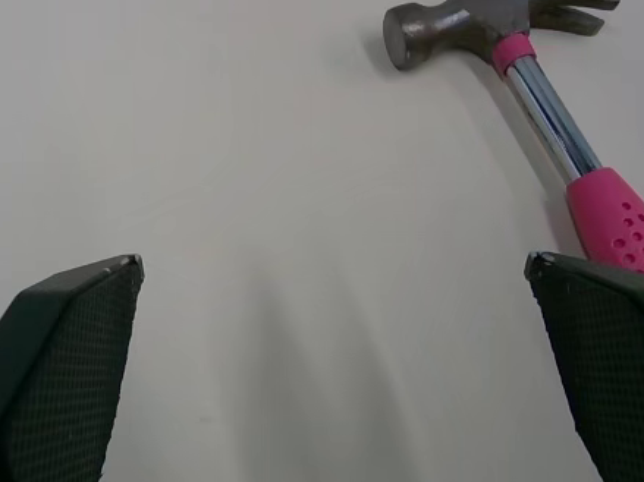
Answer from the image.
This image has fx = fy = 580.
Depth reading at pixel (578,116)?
Roughly 19.5 cm.
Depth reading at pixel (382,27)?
Roughly 20.2 cm.
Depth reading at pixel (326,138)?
Roughly 19.4 cm.
